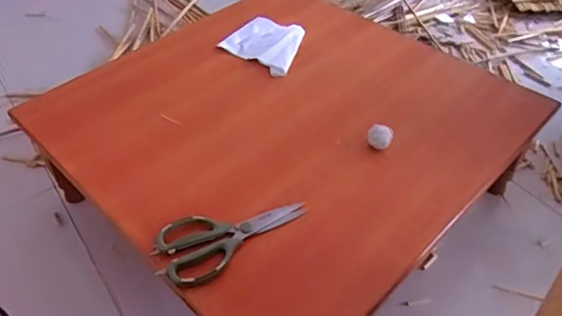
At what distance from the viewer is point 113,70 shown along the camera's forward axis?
3.043 ft

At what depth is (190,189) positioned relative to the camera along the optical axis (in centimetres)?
71.9

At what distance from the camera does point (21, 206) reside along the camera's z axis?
1039mm

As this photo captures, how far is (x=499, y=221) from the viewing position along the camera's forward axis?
0.964m

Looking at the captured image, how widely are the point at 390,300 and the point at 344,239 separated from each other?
0.235 m

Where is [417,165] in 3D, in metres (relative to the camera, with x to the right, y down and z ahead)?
(0.207, 0.011, 0.739)

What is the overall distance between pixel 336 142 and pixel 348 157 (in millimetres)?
35

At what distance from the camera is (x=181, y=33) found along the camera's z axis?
1.033 metres

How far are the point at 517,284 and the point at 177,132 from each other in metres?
0.656

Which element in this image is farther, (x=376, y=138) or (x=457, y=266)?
(x=457, y=266)

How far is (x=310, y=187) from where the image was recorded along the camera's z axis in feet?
2.346

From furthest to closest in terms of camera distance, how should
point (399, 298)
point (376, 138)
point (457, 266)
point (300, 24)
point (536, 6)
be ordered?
point (536, 6), point (300, 24), point (457, 266), point (399, 298), point (376, 138)

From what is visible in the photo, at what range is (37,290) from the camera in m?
0.918

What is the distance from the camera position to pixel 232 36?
1.016 m

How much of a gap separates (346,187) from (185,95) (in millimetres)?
347

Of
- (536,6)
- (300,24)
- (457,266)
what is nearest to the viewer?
(457,266)

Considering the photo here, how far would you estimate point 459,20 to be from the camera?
1467 millimetres

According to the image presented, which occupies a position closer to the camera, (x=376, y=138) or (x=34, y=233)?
(x=376, y=138)

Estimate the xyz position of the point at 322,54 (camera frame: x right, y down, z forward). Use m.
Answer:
(0.081, -0.203, 0.959)

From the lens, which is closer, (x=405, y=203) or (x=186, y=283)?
(x=186, y=283)

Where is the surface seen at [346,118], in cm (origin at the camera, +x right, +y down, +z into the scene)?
(11.0, -6.7, 81.7)

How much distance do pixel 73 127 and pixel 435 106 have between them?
61.4cm

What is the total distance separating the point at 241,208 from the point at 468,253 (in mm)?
497
